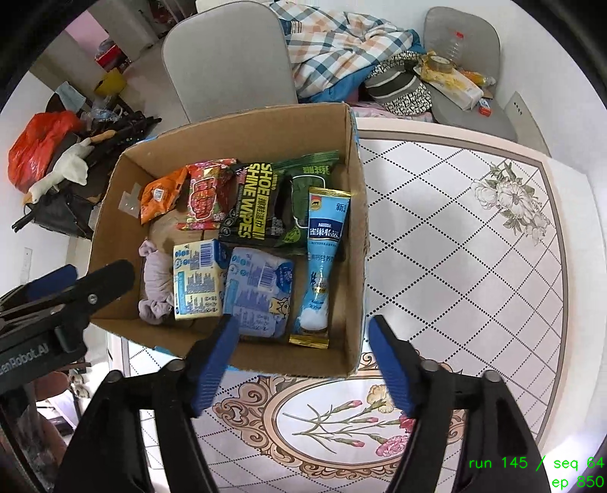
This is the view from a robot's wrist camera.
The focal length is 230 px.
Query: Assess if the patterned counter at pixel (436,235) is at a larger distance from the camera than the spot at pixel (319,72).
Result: No
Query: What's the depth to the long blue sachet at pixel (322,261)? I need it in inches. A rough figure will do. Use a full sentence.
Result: The long blue sachet at pixel (322,261) appears at a camera distance of 9in.
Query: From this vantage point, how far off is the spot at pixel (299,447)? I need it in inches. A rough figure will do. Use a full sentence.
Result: The spot at pixel (299,447) has a depth from the camera of 9in.
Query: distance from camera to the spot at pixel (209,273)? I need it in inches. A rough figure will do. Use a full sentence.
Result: Along the camera's viewing axis, the spot at pixel (209,273) is 10in out.
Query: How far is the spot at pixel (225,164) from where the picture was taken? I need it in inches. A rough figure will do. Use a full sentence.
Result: In this image, the depth of the spot at pixel (225,164) is roughly 11in.
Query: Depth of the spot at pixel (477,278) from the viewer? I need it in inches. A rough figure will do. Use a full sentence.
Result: The range from the camera to the spot at pixel (477,278) is 10in.
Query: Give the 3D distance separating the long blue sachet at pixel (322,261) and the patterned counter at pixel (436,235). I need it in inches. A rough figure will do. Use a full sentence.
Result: The vector from the long blue sachet at pixel (322,261) to the patterned counter at pixel (436,235) has a length of 6in.
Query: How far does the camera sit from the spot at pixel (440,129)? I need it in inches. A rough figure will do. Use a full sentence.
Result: Measured from the camera, the spot at pixel (440,129) is 11in away.
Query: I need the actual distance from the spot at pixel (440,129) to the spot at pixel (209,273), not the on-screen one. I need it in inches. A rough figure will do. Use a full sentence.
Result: Going straight from the spot at pixel (440,129) to the spot at pixel (209,273) covers 16in.
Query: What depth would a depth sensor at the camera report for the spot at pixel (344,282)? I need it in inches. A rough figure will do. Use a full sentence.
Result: The spot at pixel (344,282) has a depth from the camera of 10in.
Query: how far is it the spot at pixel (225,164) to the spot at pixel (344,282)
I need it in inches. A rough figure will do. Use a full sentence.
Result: Going straight from the spot at pixel (225,164) to the spot at pixel (344,282) covers 9in.
